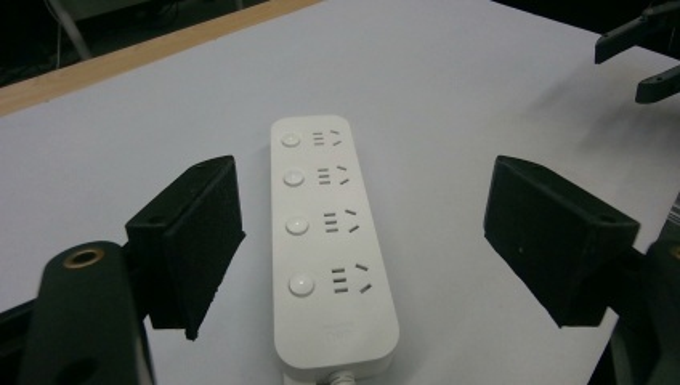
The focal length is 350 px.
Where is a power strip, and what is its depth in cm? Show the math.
Pixel: (329, 241)
Edges: (273, 251), (379, 249)
Apparent size = √((379 - 273)² + (251 - 249)²) = 106 px
Actual size ≈ 6.6 cm
Distance = focal length · actual size / apparent size = 350 · 6.6 / 106 = 21.8 cm
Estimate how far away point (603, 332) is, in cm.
21.8
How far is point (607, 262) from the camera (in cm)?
7.4
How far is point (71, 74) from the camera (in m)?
0.423
